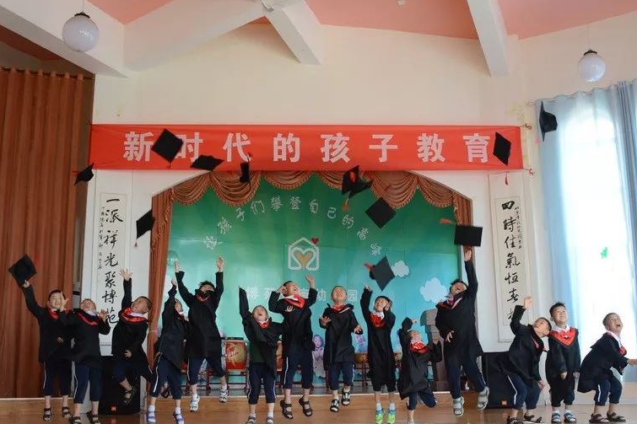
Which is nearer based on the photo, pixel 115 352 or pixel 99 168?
pixel 115 352

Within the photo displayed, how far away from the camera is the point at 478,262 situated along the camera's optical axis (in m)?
7.78

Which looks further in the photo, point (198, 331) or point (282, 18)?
point (282, 18)

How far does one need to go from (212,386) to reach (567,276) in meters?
4.70

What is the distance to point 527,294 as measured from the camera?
7.53 m

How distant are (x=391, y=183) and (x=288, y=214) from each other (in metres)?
2.11

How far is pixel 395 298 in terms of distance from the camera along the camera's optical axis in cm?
962

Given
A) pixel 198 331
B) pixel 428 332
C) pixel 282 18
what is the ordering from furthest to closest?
pixel 428 332, pixel 282 18, pixel 198 331

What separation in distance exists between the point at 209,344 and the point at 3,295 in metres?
2.73

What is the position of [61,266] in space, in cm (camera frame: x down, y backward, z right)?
(61, -774, -285)

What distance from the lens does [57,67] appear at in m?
9.17

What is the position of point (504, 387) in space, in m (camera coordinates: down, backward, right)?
(1.47, -5.69, 1.56)

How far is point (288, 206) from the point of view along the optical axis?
385 inches

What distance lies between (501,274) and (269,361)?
3.15 meters

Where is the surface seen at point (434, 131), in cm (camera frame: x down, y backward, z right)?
(-92, -789, 133)

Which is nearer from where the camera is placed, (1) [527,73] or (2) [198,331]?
(2) [198,331]

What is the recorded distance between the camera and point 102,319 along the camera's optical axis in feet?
20.8

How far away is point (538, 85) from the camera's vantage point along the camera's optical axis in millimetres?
8077

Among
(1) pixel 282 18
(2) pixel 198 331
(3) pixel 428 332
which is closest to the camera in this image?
(2) pixel 198 331

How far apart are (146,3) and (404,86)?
3.09m

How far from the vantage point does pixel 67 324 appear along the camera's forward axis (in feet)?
20.2

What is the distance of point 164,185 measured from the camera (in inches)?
315

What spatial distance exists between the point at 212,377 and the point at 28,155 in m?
3.57
